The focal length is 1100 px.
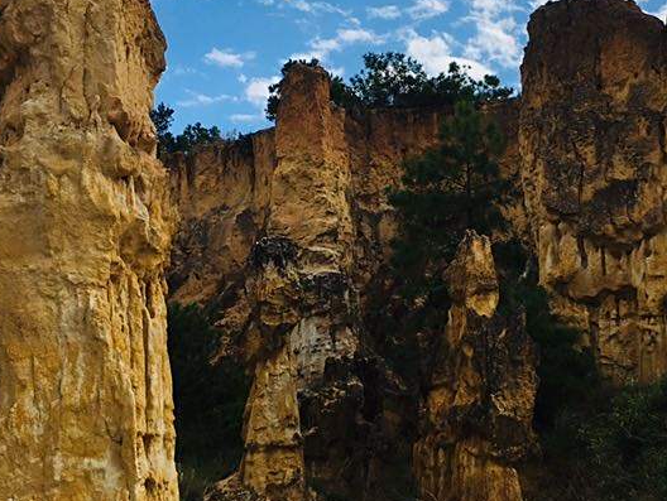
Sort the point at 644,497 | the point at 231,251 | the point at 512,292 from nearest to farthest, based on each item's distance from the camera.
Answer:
the point at 644,497 → the point at 512,292 → the point at 231,251

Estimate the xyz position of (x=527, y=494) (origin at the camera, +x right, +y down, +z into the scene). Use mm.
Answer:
(2558, 3211, 14471)

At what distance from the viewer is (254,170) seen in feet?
86.8

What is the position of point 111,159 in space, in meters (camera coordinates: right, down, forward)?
(-1.88, -0.78, 9.50)

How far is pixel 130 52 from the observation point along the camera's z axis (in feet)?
34.1

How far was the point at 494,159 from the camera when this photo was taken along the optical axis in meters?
22.2

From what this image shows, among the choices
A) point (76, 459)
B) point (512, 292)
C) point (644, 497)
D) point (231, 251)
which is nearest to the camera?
point (76, 459)

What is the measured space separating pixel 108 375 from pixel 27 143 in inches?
82.5

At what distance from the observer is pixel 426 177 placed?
19733mm

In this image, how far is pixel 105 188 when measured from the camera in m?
9.39

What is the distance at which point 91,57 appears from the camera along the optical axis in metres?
9.78

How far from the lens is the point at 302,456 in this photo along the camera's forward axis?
51.7 ft

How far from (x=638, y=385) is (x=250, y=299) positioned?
5926 millimetres

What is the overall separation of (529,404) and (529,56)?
796 centimetres

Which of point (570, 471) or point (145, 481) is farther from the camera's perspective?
point (570, 471)

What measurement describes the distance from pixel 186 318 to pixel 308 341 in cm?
284

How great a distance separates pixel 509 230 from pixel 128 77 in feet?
39.1

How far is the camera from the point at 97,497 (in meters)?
8.56

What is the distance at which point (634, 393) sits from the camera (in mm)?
14935

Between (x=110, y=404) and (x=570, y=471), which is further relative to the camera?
(x=570, y=471)

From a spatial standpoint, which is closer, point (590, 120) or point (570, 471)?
point (570, 471)

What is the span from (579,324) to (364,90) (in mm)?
11703

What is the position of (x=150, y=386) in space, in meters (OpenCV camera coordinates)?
(-1.53, 1.15, 9.47)
